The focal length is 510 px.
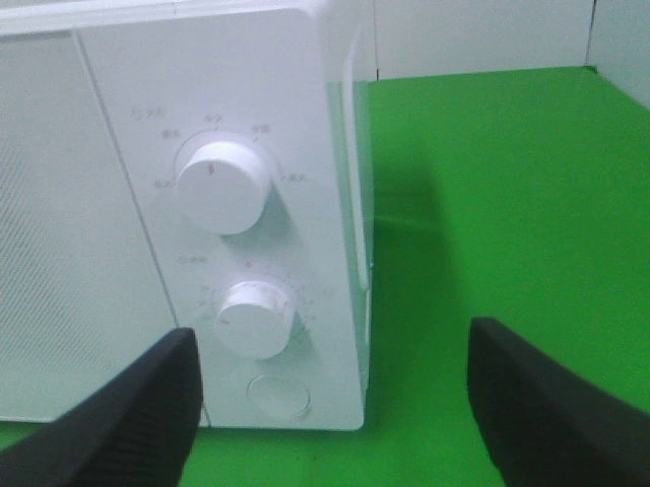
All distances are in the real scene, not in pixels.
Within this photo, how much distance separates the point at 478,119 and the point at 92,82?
67.6cm

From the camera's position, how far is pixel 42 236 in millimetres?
251

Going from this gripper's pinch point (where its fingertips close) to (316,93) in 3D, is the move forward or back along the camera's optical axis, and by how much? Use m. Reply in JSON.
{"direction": "forward", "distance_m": 0.080}

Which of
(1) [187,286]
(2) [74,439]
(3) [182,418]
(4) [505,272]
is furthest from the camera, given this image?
(4) [505,272]

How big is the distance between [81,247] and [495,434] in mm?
215

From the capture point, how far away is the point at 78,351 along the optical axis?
0.940 feet

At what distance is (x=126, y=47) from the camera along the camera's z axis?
19.9 cm

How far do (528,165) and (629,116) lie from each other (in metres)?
0.262

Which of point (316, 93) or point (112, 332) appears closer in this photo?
point (316, 93)

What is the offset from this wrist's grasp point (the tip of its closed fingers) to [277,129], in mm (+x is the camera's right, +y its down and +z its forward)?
(-20, -70, 88)

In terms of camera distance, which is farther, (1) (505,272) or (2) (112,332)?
(1) (505,272)

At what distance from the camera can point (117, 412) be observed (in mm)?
80

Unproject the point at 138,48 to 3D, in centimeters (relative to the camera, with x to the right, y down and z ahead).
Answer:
(-7.3, -6.9, 19.9)

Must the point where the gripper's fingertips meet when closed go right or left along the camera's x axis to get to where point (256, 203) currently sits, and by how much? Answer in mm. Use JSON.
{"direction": "left", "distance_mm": 29}

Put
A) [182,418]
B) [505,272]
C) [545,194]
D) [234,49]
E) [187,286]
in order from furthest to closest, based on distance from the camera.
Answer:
[545,194]
[505,272]
[187,286]
[234,49]
[182,418]

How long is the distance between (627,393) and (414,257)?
0.639 feet

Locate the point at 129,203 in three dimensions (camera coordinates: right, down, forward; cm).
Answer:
(-9.0, -1.0, 23.5)

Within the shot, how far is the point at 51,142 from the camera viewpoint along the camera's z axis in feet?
0.737

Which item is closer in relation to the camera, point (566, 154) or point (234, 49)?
point (234, 49)

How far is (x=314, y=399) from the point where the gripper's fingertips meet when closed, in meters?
0.177

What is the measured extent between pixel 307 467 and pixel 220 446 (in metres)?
0.053

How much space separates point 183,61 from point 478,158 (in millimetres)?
525

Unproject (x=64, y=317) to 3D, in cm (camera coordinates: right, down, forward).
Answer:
(-14.0, 5.0, 27.5)

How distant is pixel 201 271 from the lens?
248 millimetres

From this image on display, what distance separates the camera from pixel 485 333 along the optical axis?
0.372 feet

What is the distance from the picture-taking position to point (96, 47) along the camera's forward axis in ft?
0.658

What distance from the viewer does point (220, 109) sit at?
0.680 ft
